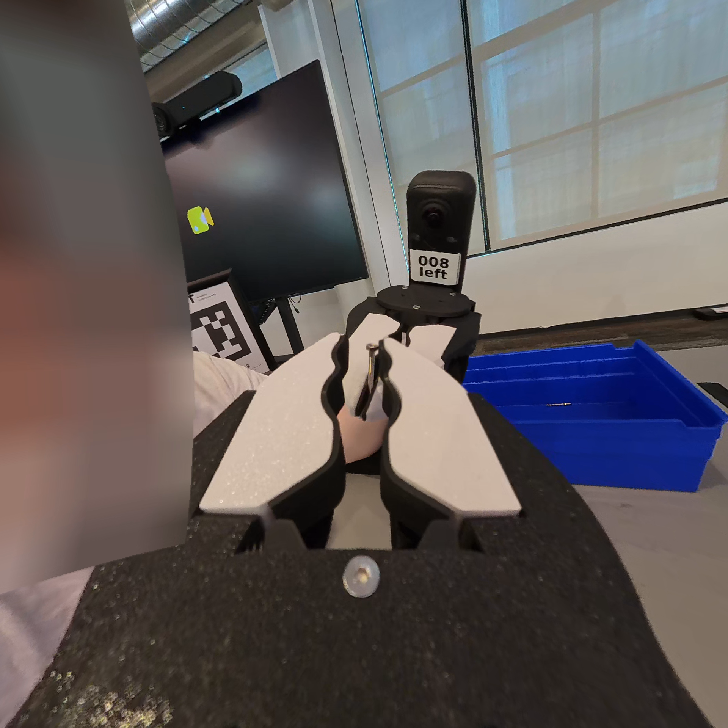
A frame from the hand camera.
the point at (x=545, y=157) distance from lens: 2.29 m
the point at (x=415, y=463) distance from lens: 0.07 m
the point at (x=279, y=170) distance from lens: 1.57 m
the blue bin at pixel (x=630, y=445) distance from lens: 0.33 m
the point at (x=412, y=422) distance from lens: 0.08 m
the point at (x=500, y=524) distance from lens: 0.06 m
